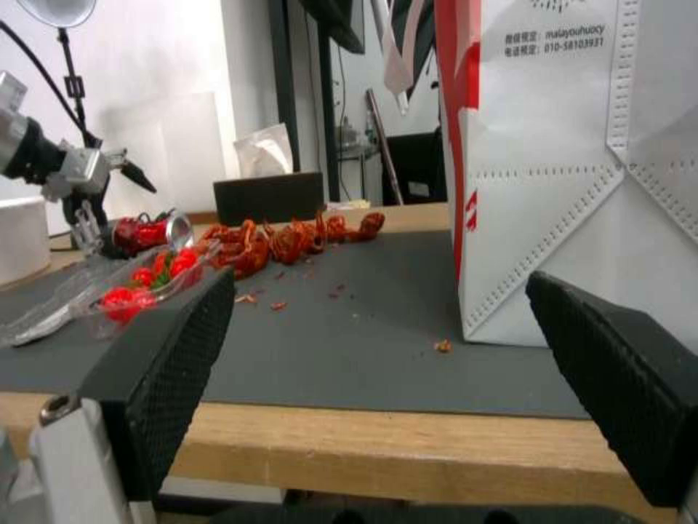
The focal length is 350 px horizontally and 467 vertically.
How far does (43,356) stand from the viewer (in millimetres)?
335

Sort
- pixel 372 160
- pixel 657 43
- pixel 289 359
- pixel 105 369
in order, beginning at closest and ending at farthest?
pixel 105 369 < pixel 657 43 < pixel 289 359 < pixel 372 160

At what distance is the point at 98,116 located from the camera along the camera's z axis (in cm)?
93.3

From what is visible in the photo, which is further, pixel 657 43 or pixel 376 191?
pixel 376 191

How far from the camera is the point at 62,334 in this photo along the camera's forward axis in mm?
371

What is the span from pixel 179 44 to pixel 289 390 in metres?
0.845

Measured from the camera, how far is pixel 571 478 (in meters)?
0.165

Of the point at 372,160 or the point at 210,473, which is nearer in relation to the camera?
the point at 210,473

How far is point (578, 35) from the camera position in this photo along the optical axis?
0.710ft

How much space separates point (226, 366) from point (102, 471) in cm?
23.2

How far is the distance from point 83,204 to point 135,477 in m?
0.620

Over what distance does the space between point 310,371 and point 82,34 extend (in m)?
1.032

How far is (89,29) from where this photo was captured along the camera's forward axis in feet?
2.901

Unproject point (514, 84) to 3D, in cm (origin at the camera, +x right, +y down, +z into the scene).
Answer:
(10.7, -8.8, 23.0)

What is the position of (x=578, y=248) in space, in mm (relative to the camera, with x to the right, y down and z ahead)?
(154, -7, 237)

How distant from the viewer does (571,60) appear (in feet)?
0.721

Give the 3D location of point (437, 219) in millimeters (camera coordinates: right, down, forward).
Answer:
(159, -60, 645)

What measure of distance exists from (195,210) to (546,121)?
0.857 meters

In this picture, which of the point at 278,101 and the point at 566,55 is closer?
the point at 566,55

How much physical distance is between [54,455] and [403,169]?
2.926 metres

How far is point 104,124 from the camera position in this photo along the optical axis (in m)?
0.934

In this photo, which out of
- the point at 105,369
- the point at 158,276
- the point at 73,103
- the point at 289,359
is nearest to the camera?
the point at 105,369

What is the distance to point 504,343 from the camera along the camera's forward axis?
261mm
